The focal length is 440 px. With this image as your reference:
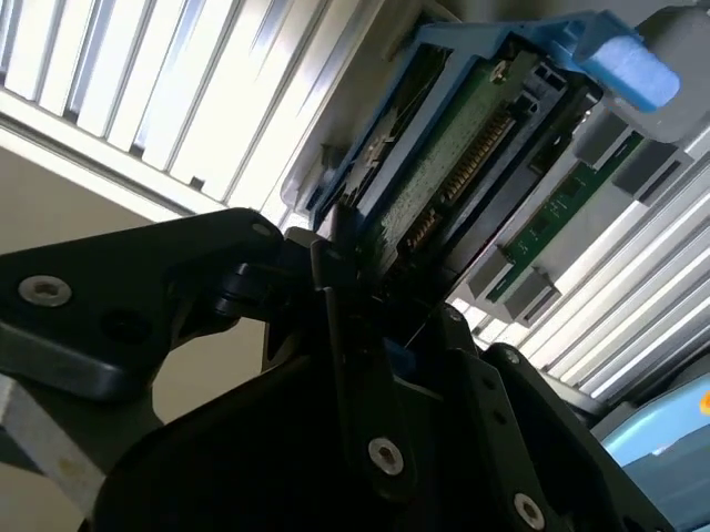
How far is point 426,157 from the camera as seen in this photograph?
5.25 inches

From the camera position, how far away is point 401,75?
0.641 ft

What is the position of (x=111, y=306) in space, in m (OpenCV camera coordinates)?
(-0.039, 0.007, 0.071)

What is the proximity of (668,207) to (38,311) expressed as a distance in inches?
13.86

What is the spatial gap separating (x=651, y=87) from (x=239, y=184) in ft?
0.78

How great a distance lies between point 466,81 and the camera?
0.424 ft

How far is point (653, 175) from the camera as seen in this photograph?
25.6 cm

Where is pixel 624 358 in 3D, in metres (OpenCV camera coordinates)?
(0.229, 0.080, 0.368)

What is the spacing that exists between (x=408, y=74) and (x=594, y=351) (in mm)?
293

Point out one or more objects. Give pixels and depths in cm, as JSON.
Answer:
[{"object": "disk", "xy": [455, 166], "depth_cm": 11.5}]

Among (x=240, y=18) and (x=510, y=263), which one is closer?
(x=240, y=18)

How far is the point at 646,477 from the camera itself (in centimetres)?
39.8

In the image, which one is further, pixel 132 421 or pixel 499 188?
pixel 499 188

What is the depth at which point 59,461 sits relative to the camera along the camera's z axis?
60mm

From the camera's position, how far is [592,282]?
32.7cm

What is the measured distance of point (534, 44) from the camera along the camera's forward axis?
10.5 centimetres

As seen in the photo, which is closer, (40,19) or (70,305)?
(70,305)

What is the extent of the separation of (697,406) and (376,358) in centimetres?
38.4
